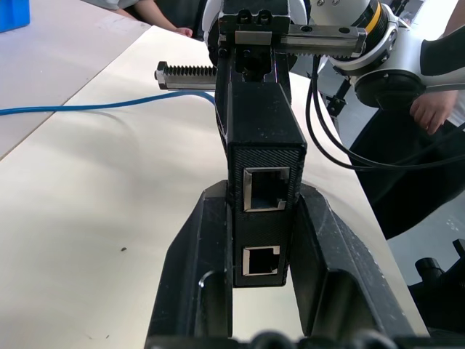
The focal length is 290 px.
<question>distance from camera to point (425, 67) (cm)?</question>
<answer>around 26.9 cm</answer>
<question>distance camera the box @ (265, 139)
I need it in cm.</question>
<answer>around 7.0 cm</answer>
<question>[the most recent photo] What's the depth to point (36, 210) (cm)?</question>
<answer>around 21.4 cm</answer>
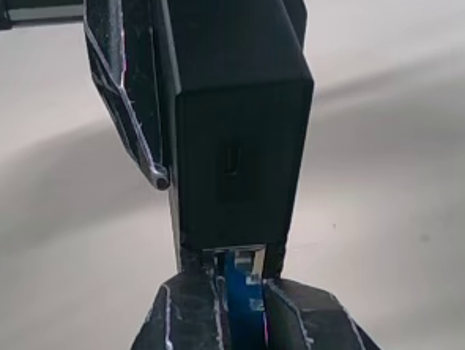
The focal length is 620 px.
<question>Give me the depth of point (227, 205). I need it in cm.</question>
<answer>around 9.7 cm</answer>
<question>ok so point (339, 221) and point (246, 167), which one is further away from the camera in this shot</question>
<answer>point (339, 221)</answer>
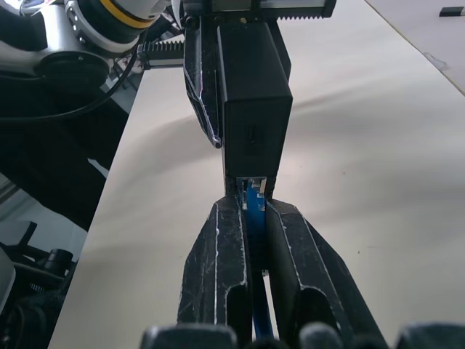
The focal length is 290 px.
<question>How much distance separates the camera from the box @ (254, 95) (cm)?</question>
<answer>around 7.7 cm</answer>
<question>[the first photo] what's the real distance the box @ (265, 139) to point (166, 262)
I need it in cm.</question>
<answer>around 3.7 cm</answer>
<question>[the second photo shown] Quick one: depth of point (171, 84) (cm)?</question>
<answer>around 9.0 cm</answer>
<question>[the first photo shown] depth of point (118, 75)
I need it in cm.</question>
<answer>around 40.8 cm</answer>
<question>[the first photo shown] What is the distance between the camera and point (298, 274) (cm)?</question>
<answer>around 7.5 cm</answer>
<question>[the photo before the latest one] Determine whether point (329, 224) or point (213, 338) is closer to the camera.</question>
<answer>point (213, 338)</answer>
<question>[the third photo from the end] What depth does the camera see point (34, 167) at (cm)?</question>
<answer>around 24.3 cm</answer>
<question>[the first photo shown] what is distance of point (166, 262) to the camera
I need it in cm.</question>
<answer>around 6.4 cm</answer>
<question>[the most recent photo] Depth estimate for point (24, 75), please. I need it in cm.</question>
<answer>around 26.2 cm</answer>
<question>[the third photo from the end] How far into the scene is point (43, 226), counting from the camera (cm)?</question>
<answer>around 20.6 cm</answer>
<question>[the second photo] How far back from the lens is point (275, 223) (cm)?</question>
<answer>around 10.0 cm</answer>
